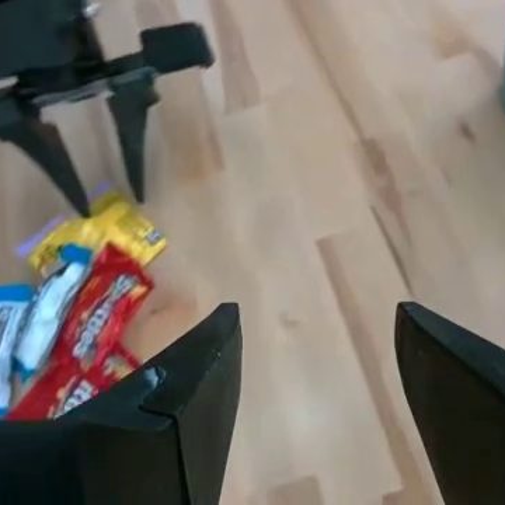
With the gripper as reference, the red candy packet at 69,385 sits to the left.
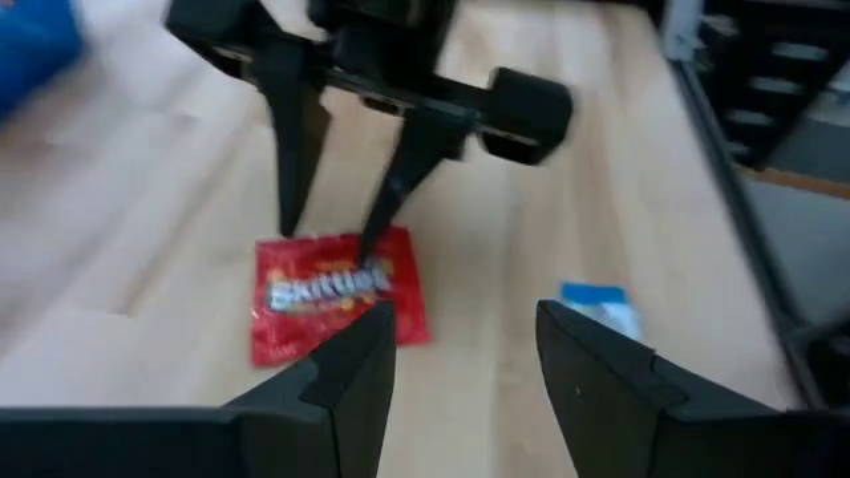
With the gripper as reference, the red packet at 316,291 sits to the left.
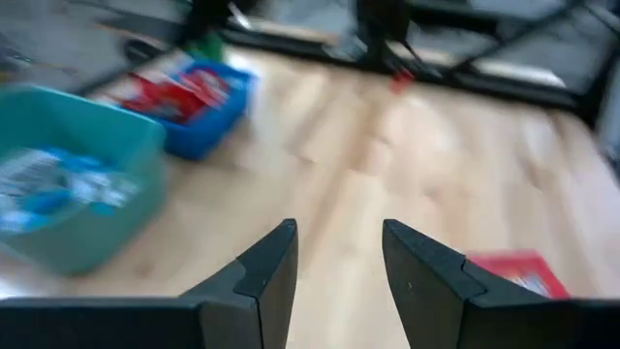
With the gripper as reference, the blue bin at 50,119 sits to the left.
